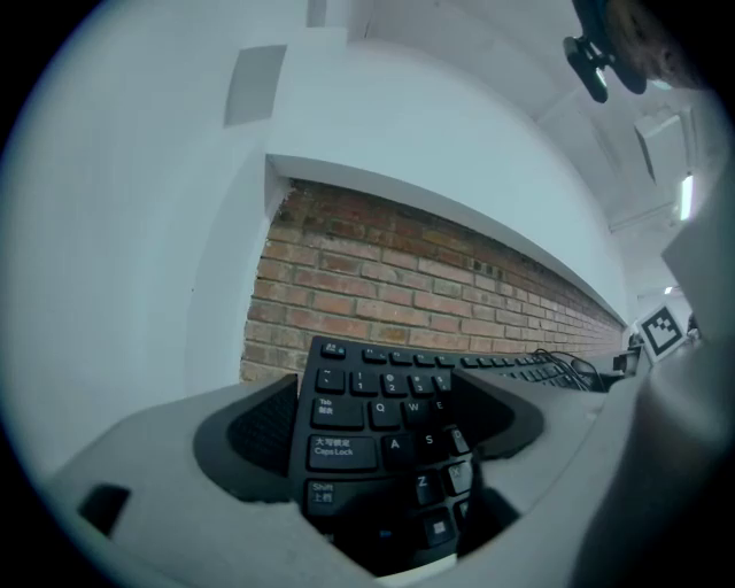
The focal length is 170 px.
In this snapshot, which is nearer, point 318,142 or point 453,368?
point 453,368

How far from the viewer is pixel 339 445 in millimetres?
66

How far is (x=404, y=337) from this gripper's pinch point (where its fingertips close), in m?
0.41

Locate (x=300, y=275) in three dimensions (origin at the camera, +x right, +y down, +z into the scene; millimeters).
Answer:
(-206, -49, 470)

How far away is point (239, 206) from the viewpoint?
32.1 cm

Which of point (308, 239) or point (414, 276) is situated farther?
point (414, 276)

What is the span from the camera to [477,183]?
45.3 cm

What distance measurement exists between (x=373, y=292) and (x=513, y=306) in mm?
610

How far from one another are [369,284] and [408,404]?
426 millimetres

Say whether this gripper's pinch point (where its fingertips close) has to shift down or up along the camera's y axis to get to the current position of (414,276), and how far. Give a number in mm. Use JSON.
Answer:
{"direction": "up", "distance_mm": 104}

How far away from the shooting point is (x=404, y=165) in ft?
1.33

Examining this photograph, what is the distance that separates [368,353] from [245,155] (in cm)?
48.3

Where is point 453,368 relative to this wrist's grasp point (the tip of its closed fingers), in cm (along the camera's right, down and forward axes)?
(5.1, 0.2, 0.5)

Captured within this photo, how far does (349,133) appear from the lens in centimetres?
37.3

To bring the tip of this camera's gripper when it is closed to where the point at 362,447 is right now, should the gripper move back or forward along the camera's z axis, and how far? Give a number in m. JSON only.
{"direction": "back", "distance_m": 0.043}

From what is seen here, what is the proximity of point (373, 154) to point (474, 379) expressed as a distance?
1.693 feet

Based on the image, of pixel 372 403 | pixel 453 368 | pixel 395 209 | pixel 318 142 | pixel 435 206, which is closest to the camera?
pixel 372 403

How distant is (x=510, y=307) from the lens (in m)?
0.61

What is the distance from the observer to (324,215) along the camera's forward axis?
1.655 feet

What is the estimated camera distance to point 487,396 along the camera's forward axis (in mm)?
62

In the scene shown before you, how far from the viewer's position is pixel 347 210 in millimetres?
521

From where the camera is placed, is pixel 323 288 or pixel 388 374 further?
pixel 323 288

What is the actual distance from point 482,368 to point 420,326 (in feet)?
1.34

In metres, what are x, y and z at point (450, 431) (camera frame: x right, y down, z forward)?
(0.046, 0.083, 0.082)

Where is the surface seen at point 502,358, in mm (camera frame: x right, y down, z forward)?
(115, 59, 128)

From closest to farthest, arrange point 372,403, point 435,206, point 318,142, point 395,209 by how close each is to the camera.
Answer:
point 372,403
point 318,142
point 435,206
point 395,209

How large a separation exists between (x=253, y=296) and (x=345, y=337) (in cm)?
28.6
